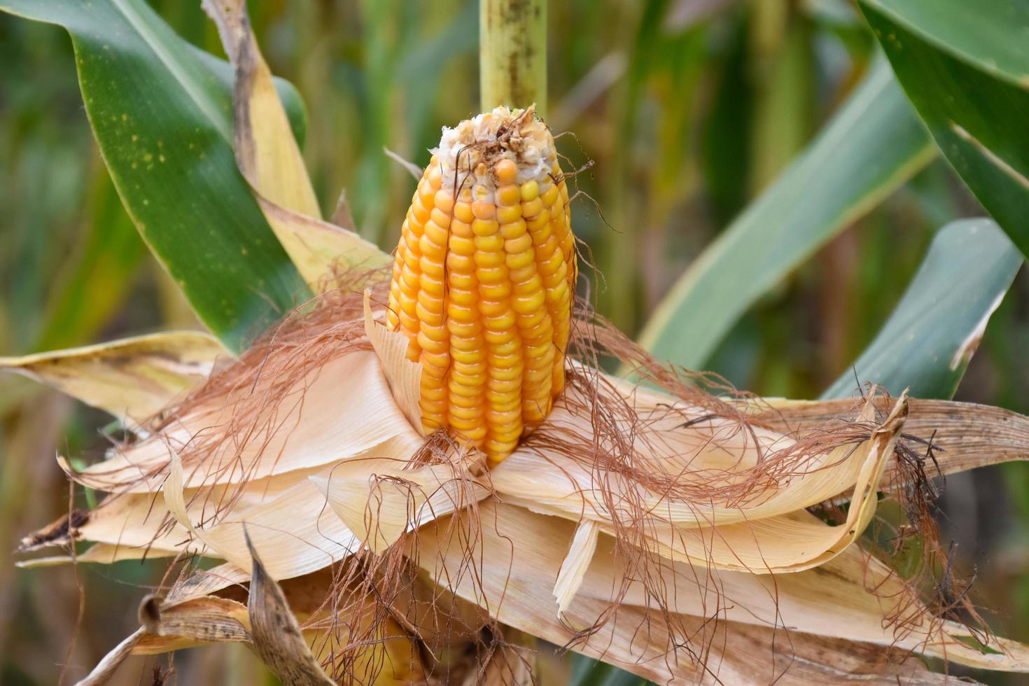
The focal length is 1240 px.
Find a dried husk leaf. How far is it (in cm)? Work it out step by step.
Position in the image: (274, 434)
Edges: (79, 480), (394, 403)
Span in the image = √((394 − 79)² + (480 − 403)²) = 324 px
True span ≈ 10.0 cm
Distance from the camera = focal length × true span ÷ span in the image = 1240 × 10.0 ÷ 324 = 38.3 cm
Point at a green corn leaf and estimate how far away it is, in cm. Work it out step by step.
Position in the image: (792, 219)
Edges: (654, 355), (908, 104)
Span in the image = √((908 − 654)² + (355 − 104)²) = 357 px
True span ≈ 16.0 cm
Distance from the camera = focal length × true span ÷ span in the image = 1240 × 16.0 ÷ 357 = 55.6 cm
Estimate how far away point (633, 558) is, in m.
0.368
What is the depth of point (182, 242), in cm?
45.2
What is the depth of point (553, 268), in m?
0.344
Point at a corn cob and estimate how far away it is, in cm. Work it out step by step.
Position in the image: (488, 280)
Edges: (488, 459), (495, 110)
Span in the image = √((495 − 488)² + (459 − 110)²) = 349 px
True span ≈ 9.7 cm
Distance from the camera = focal length × true span ÷ span in the image = 1240 × 9.7 ÷ 349 = 34.5 cm
